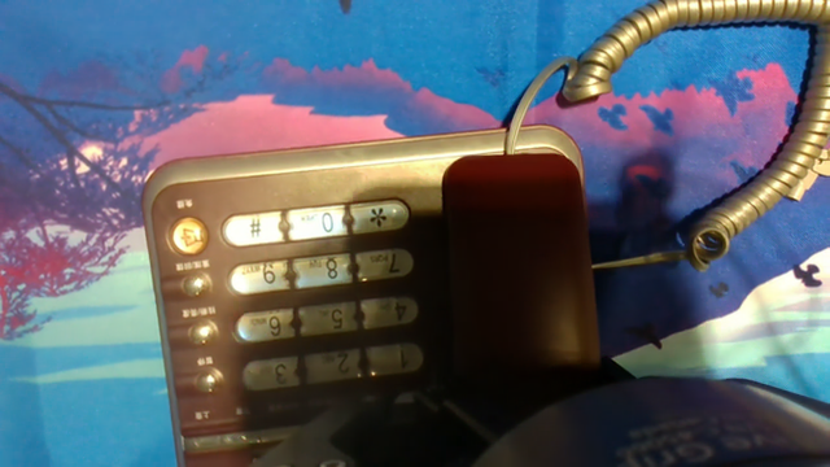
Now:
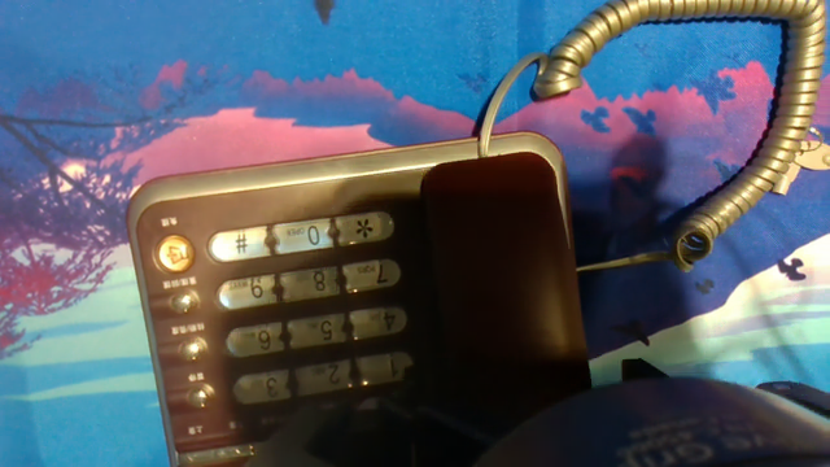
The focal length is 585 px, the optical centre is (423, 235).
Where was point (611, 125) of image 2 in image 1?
[628, 122]
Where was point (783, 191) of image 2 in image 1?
[798, 197]
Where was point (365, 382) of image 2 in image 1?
[373, 372]
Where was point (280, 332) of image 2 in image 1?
[291, 319]
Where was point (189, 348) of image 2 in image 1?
[200, 331]
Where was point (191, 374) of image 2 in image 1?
[200, 358]
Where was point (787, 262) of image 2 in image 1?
[803, 268]
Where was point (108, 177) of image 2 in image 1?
[125, 160]
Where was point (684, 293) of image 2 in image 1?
[698, 296]
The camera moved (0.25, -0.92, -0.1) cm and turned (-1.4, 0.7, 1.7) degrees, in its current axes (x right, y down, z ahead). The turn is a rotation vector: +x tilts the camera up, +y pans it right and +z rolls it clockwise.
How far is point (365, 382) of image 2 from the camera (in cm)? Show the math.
Same point in image 1: (373, 372)
Lens distortion: small
With the camera's turn undone = (373, 372) rotated by (1.4, -0.7, -1.7) degrees = (370, 359)
Parallax in y = 359 - 382 = -23 px
Pixels from centre = 359 - 235 = 124 px
Depth = (focal length × move down - pixels from centre × move ahead) / parallax = (585 × (-0.92) - 124 × (-0.1)) / (-23) = (-538.2 - (-12.4)) / (-23) = -525.8 / (-23) = 22.9 cm
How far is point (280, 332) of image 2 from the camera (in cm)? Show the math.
Same point in image 1: (291, 319)
Lens distortion: small
With the camera's turn undone = (291, 319) rotated by (1.4, -0.7, -1.7) degrees = (286, 309)
Parallax in y = 309 - 332 = -23 px
Pixels from centre = 309 - 235 = 74 px
Depth = (focal length × move down - pixels from centre × move ahead) / parallax = (585 × (-0.92) - 74 × (-0.1)) / (-23) = (-538.2 - (-7.4)) / (-23) = -530.8 / (-23) = 23.1 cm
